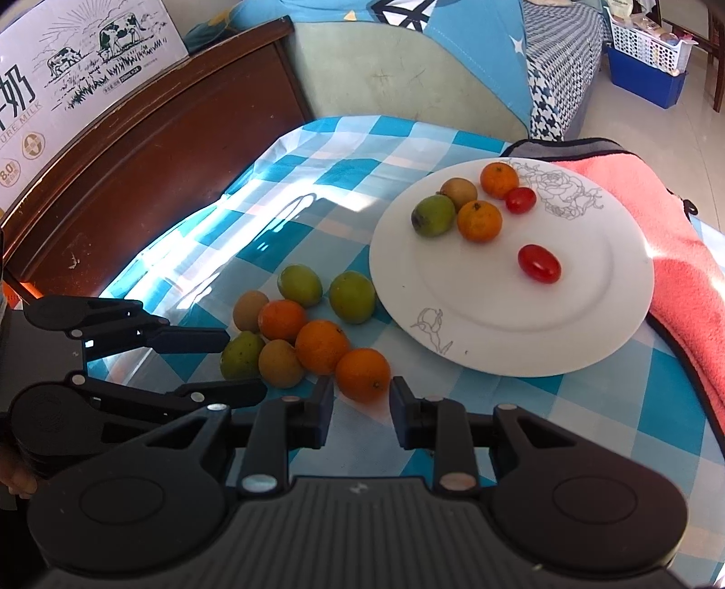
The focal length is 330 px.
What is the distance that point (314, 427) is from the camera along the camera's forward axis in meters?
0.093

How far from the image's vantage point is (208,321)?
0.852 ft

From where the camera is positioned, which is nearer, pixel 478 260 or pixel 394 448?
pixel 394 448

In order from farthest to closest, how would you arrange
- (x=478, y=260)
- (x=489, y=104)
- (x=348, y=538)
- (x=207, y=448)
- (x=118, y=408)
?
(x=489, y=104) → (x=478, y=260) → (x=118, y=408) → (x=207, y=448) → (x=348, y=538)

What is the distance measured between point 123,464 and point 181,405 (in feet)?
0.302

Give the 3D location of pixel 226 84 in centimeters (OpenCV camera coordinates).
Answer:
(-16.0, -27.0, 32.7)

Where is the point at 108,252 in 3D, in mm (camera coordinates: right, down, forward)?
(-279, -58, 299)

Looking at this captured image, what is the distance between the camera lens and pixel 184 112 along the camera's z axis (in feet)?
1.000

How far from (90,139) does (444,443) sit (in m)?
0.373

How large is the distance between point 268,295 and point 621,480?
248 mm

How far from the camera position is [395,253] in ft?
0.762

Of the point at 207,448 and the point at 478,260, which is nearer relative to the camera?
the point at 207,448

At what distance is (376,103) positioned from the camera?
382 millimetres

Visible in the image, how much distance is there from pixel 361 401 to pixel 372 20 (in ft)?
1.246

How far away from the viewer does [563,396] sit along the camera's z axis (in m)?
0.155

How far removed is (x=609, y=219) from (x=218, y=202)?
0.409m

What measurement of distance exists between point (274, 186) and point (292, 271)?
18.8cm

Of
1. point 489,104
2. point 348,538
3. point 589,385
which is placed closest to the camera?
point 348,538

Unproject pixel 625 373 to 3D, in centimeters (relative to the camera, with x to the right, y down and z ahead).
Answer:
(15.8, 4.1, 14.9)

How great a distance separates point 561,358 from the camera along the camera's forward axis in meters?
0.152

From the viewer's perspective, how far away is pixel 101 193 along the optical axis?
0.266 m

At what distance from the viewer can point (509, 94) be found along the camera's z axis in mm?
273

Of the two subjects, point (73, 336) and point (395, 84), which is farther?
point (395, 84)
